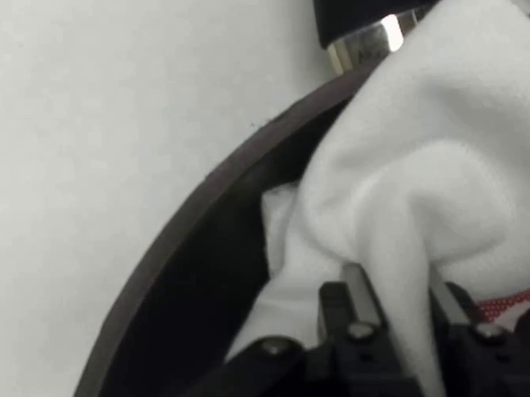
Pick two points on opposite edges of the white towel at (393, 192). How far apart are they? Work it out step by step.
Physical size ~ 6.6 cm
Edges: (326, 136), (514, 293)
Size in pixels = sqrt((514 - 326)**2 + (293 - 136)**2) = 245 px
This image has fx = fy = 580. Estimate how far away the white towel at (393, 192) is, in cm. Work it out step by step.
Depth = focal length * physical size / size in pixels = 580 * 6.6 / 245 = 15.6 cm
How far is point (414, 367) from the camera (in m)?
0.138
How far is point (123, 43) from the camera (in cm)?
21.5
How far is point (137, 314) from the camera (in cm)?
16.1
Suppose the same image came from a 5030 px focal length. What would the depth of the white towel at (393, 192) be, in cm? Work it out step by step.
Depth = focal length * physical size / size in pixels = 5030 * 6.6 / 245 = 135.5 cm
